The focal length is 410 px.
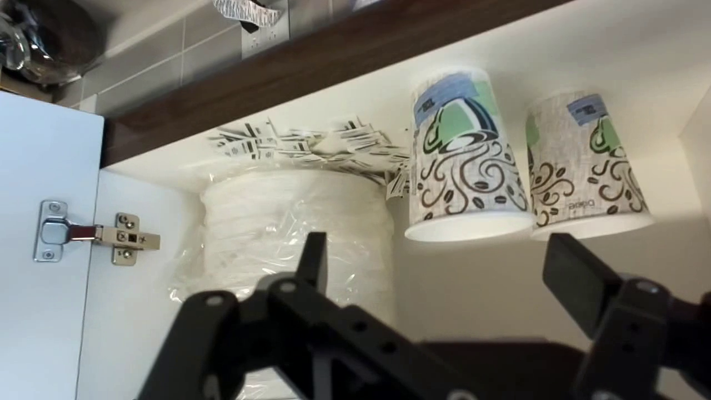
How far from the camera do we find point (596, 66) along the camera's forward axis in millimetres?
300

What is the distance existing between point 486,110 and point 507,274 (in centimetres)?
30.0

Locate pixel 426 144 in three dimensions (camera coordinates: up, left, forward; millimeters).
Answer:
(39, -46, 278)

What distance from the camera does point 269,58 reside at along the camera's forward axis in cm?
33.9

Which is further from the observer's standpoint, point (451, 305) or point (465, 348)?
point (451, 305)

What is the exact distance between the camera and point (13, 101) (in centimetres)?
37.4

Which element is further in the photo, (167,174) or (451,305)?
(451,305)

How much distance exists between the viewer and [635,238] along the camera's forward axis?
458 millimetres

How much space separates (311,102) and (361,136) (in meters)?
0.076

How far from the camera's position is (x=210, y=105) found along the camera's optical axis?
0.362 meters

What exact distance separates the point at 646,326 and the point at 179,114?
385mm

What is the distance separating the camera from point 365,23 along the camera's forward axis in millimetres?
300

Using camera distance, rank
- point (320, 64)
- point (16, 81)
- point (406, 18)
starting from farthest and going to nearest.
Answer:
1. point (16, 81)
2. point (320, 64)
3. point (406, 18)

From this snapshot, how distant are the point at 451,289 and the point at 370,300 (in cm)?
16.8

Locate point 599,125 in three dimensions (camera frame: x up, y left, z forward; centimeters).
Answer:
(5.8, -18.5, 31.3)

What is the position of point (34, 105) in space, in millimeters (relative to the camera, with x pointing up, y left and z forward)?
(91, 306, 386)

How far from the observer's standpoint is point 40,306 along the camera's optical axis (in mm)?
353

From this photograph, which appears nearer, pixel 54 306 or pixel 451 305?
pixel 54 306

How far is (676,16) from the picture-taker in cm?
25.2

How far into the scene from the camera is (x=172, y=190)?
0.493 metres

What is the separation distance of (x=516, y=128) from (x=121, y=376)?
17.90 inches

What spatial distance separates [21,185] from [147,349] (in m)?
0.196

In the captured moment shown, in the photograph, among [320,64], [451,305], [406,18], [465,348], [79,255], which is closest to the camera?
[465,348]
